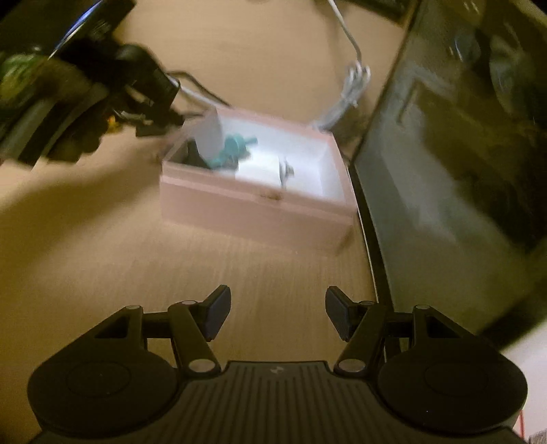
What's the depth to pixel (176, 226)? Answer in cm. Approximately 25.7 centimetres
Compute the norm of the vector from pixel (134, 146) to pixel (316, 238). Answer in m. Approximately 0.313 metres
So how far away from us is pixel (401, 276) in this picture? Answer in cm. Approximately 20.8 centimetres
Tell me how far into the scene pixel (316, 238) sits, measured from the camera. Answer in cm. Approximately 26.9 centimetres
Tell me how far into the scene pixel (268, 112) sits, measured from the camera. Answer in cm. Approximately 43.2 centimetres
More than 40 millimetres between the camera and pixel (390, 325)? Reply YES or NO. YES
